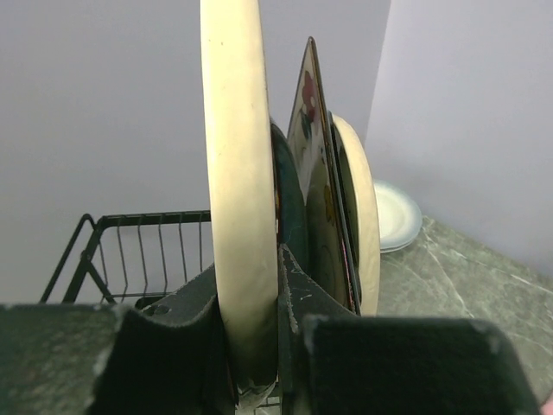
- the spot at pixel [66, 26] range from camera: 30.3 cm.
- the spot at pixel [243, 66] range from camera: 7.6 cm.
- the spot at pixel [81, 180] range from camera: 37.8 cm.
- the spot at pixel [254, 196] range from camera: 7.8 cm.
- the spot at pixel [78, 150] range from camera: 36.0 cm.
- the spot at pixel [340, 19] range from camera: 55.3 cm.
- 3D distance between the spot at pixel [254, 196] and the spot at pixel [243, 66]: 2.9 cm.
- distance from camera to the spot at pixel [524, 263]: 66.3 cm.
